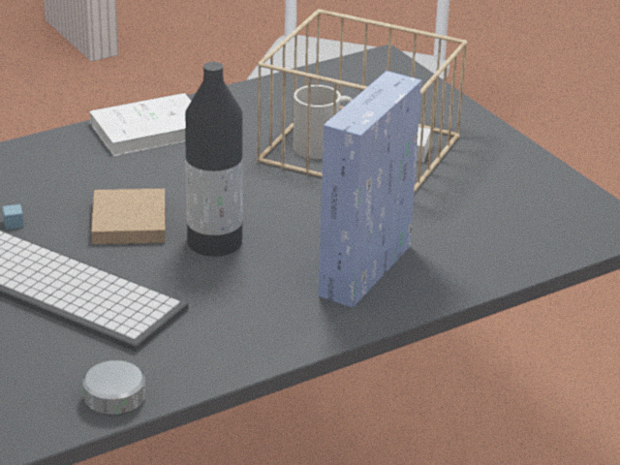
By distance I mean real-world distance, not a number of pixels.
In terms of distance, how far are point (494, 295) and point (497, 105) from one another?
7.568ft

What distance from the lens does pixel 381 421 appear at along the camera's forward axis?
343.1 centimetres

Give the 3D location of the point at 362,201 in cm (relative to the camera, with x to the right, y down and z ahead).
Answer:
(7.7, -4.4, 232.1)

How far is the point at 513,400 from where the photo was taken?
11.497 ft

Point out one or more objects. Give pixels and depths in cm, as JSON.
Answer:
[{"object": "box", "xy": [368, 187], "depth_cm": 232.5}, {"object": "keyboard", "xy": [83, 294], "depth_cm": 239.3}]

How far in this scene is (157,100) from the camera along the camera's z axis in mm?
2896

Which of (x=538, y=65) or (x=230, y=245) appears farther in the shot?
(x=538, y=65)

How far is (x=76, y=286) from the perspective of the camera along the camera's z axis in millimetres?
2405

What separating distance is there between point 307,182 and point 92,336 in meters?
0.551

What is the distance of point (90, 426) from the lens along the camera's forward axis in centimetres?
215.3

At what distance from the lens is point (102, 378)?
7.173ft

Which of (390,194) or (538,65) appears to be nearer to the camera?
(390,194)

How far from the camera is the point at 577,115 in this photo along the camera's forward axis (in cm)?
463.8

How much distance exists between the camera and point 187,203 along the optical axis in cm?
249.6

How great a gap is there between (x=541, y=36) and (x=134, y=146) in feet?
8.439

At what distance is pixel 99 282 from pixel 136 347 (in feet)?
0.566

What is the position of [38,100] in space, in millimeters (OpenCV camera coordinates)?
(-789, -384, 4639)

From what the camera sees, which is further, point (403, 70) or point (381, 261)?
point (403, 70)
